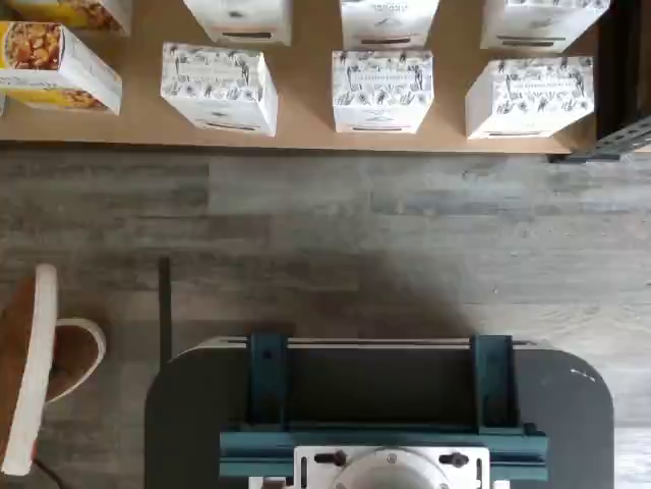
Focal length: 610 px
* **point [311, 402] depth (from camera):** 66.5 cm.
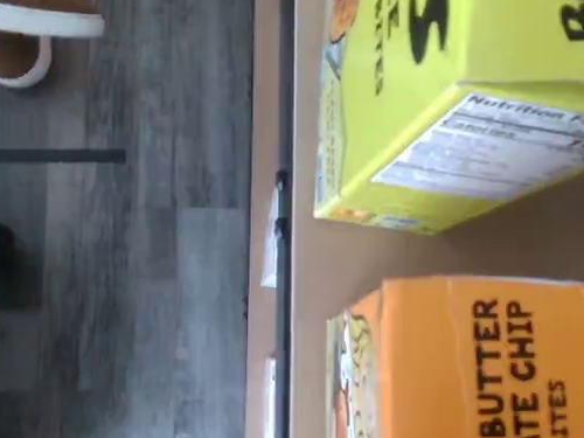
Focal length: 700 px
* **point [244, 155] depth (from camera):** 102.6 cm.
